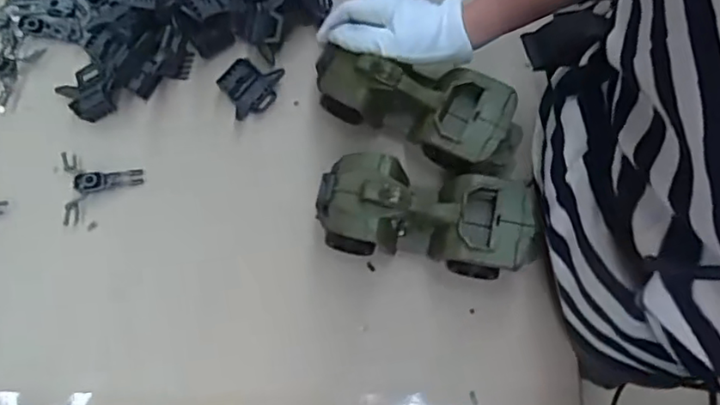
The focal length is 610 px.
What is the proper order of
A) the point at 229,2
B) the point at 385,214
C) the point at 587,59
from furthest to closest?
the point at 229,2
the point at 385,214
the point at 587,59

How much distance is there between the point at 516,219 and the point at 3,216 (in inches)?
18.86

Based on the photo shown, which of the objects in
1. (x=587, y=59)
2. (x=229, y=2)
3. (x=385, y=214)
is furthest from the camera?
(x=229, y=2)

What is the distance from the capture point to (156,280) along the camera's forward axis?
0.605 m

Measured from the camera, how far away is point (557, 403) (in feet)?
1.725

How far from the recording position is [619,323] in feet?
1.423

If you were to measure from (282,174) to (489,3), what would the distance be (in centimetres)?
24.6

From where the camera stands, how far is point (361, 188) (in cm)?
52.1

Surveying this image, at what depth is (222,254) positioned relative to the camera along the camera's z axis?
0.607m

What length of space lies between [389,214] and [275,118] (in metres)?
0.174

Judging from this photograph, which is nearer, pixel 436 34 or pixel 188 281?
pixel 436 34

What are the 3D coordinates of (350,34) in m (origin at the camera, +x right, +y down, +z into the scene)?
(-0.009, -0.148, 0.539)

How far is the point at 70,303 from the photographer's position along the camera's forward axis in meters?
0.590

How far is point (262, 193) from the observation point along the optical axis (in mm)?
596

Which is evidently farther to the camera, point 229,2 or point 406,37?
point 229,2

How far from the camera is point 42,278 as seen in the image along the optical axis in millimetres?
585

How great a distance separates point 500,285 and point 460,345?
65 millimetres

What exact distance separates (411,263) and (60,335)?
34.3cm

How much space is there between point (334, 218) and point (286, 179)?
0.316 ft

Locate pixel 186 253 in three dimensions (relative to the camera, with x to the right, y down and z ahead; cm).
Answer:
(-17.2, 5.1, 60.5)

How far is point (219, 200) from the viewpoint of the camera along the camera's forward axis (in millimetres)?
595

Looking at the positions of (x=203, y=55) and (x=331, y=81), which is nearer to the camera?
(x=331, y=81)

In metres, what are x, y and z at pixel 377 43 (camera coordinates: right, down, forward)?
(0.015, -0.139, 0.534)
